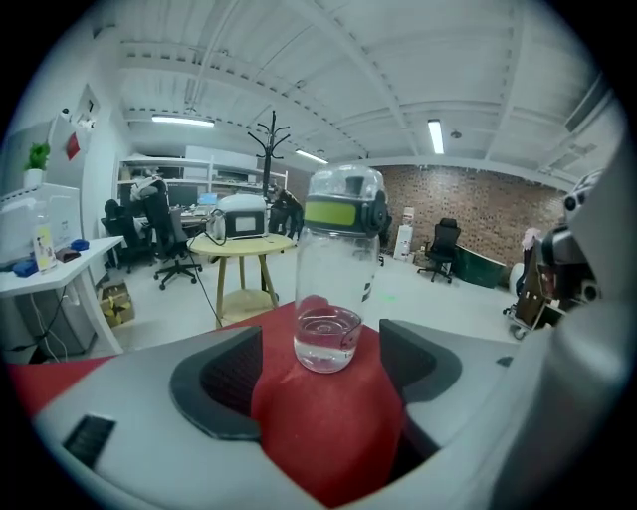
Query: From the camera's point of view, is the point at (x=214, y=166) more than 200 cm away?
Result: Yes
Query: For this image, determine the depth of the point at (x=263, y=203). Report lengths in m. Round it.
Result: Around 0.87 m
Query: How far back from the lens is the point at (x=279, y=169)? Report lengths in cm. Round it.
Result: Around 417 cm
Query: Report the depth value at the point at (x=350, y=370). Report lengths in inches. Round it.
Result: Around 5 in
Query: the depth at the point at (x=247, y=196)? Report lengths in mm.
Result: Around 808 mm
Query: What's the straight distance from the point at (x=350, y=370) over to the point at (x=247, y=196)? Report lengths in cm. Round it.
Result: Around 93 cm
